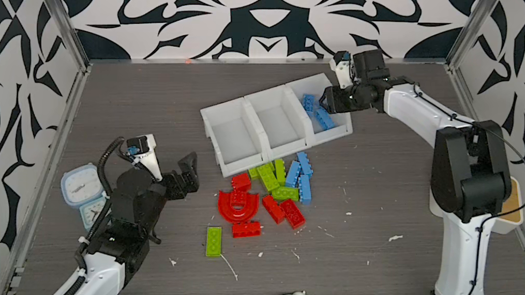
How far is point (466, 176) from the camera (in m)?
0.565
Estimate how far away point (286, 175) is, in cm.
96.1
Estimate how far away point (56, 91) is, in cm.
114.6
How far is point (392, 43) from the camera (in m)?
1.247
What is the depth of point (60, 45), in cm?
117.0
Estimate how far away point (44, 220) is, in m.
0.927
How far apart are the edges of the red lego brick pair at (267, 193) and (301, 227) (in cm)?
10.8
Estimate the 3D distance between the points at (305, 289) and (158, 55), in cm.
82.0
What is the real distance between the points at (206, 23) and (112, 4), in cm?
27.1
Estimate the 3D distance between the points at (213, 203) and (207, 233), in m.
0.076
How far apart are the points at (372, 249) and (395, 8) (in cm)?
68.7
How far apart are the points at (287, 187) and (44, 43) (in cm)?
75.7
